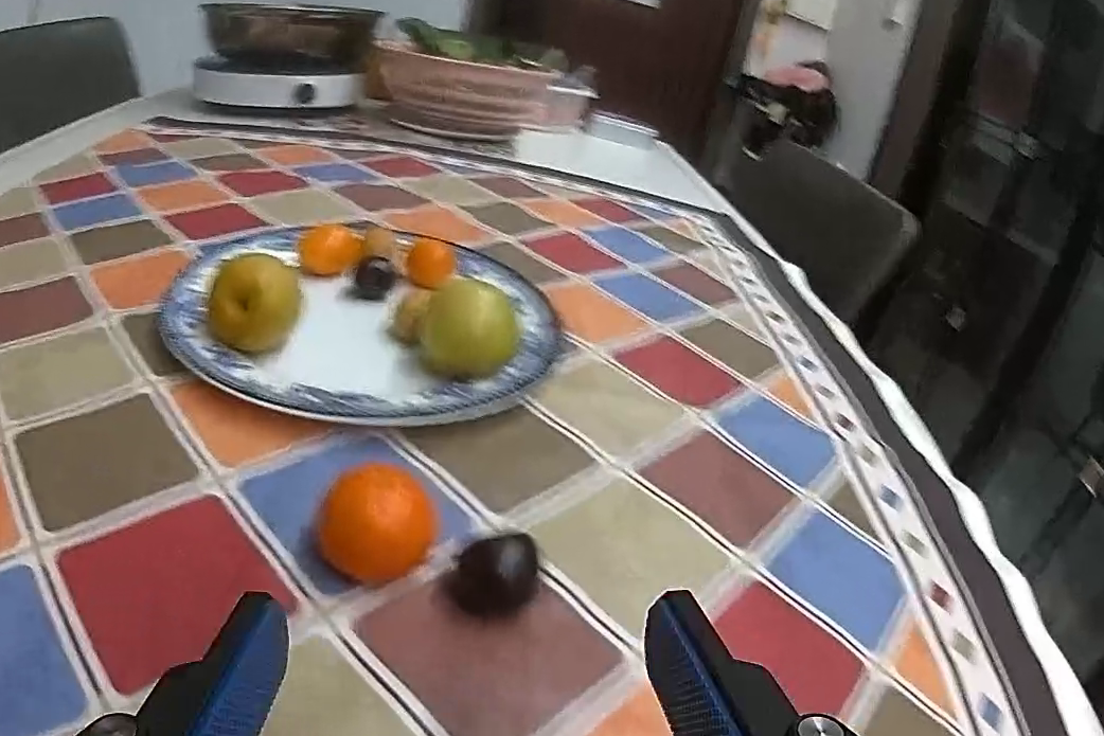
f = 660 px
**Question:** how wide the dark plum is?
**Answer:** around 3.6 cm

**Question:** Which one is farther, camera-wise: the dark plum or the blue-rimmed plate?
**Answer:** the blue-rimmed plate

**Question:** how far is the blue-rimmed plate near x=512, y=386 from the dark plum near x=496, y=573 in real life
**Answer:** around 11.6 cm

